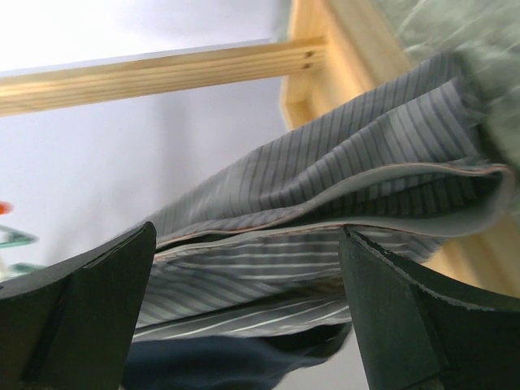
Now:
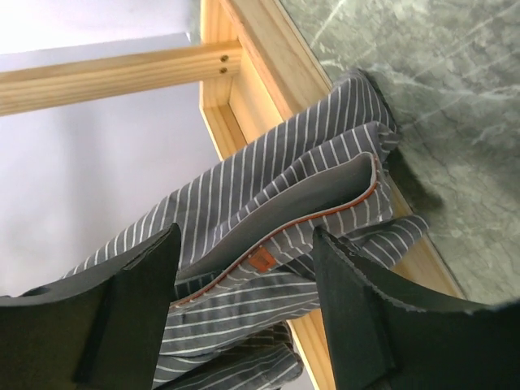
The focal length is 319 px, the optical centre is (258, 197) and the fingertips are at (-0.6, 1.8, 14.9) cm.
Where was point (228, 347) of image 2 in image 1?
[303, 281]
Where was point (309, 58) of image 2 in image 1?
[395, 44]
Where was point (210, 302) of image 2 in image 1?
[286, 238]
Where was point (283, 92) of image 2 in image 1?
[367, 73]
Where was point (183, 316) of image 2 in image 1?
[262, 247]
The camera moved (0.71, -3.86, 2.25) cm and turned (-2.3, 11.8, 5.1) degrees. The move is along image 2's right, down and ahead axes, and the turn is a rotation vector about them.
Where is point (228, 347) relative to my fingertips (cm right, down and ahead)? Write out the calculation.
Same point in image 1: (303, 281)
Lens distortion: small
Corrected for the turn = (303, 281) rotated by (2.3, -11.8, -5.1) degrees = (244, 265)
Shift in y = 265 - 347 = -82 px
Pixels from centre = 265 - 197 = 68 px
Depth = (focal length * move down - pixels from centre * move ahead) / shift = (319 * (-3.86) - 68 * 2.25) / (-82) = (-1231.34 - 153) / (-82) = -1384.34 / (-82) = 16.9 cm
Right of the camera = (x - centre x) * depth / focal length = (228 - 258) * 16.9 / 319 = -1.6 cm
Down from the camera = (y - centre y) * depth / focal length = (347 - 197) * 16.9 / 319 = 7.9 cm
From the fingertips = (right, down, depth) - fingertips = (-1.6, 7.9, 16.9) - (-0.6, 1.8, 14.9) = (-1.0, 6.1, 2.0) cm
Would closing now pinch that exact spot? no
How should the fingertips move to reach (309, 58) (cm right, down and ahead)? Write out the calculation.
Same point in image 1: (395, 44)
Lens distortion: small
Corrected for the turn = (395, 44) rotated by (2.3, -11.8, -5.1) degrees = (311, 29)
Shift in y = 29 - 58 = -29 px
Pixels from centre = 29 - 197 = -168 px
Depth = (focal length * move down - pixels from centre * move ahead) / shift = (319 * (-3.86) - (-168) * 2.25) / (-29) = (-1231.34 - (-378)) / (-29) = -853.34 / (-29) = 29.4 cm
Right of the camera = (x - centre x) * depth / focal length = (309 - 258) * 29.4 / 319 = 4.7 cm
Down from the camera = (y - centre y) * depth / focal length = (58 - 197) * 29.4 / 319 = -12.8 cm
From the fingertips = (right, down, depth) - fingertips = (4.7, -12.8, 29.4) - (-0.6, 1.8, 14.9) = (5.3, -14.6, 14.5) cm
Would closing now pinch that exact spot? no
